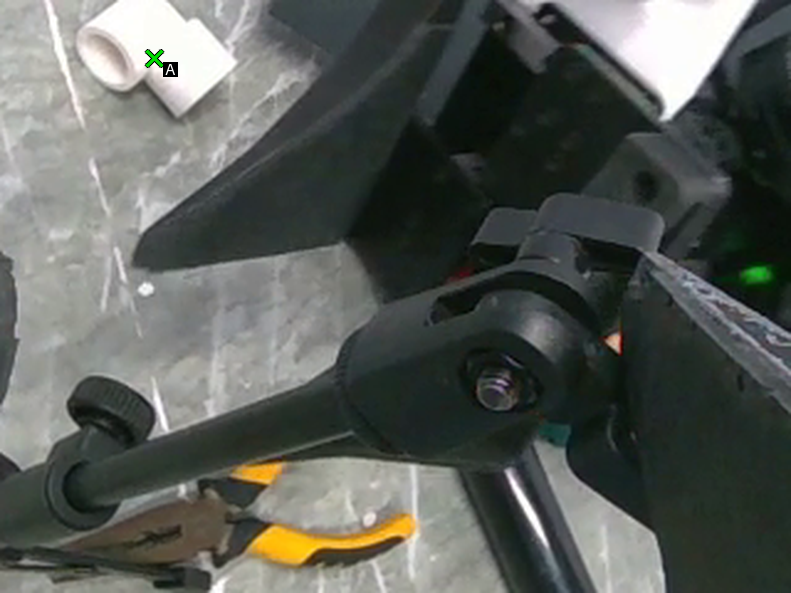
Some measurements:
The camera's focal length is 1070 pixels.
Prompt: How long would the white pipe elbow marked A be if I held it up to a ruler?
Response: approximately 2 inches

